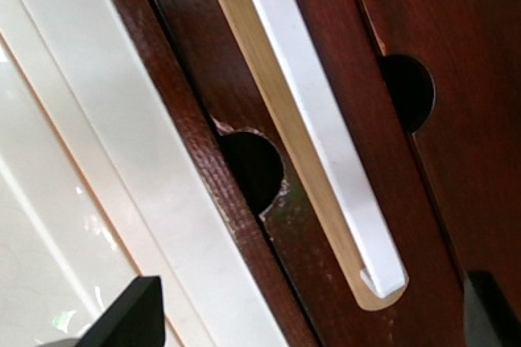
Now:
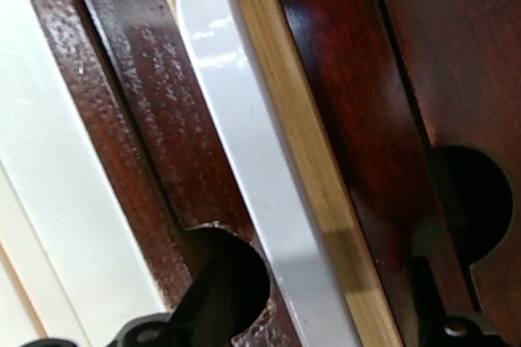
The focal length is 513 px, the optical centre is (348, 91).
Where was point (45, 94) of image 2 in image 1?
[110, 43]
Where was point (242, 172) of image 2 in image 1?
[288, 67]
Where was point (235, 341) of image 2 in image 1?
[262, 215]
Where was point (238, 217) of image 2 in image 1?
[259, 120]
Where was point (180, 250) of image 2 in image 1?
[220, 151]
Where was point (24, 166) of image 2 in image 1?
[94, 102]
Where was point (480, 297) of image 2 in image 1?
[420, 156]
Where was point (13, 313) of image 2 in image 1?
[88, 223]
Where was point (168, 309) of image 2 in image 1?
[211, 200]
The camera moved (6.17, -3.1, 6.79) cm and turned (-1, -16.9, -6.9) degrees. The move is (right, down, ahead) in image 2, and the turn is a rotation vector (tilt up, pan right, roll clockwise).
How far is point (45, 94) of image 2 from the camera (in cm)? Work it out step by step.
In image 1: (110, 43)
Lens distortion: small
Without the rotation = (110, 43) rotated by (1, 16.9, 6.9) degrees = (283, 21)
Disparity in x = 283 - 45 = 238 px
Pixels from centre = 283 - 348 = -65 px
Depth = (focal length * move right - pixels from centre * move ahead) / disparity = (513 * 6.17 - (-65) * 6.79) / 238 = (3165.21 - (-441.35)) / 238 = 3606.56 / 238 = 15.2 cm
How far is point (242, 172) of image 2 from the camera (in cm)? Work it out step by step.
In image 1: (288, 67)
Lens distortion: small
Without the rotation = (288, 67) rotated by (1, 16.9, 6.9) degrees = (444, 60)
Disparity in x = 444 - 242 = 202 px
Pixels from centre = 444 - 348 = 96 px
Depth = (focal length * move right - pixels from centre * move ahead) / disparity = (513 * 6.17 - 96 * 6.79) / 202 = (3165.21 - 651.84) / 202 = 2513.37 / 202 = 12.4 cm
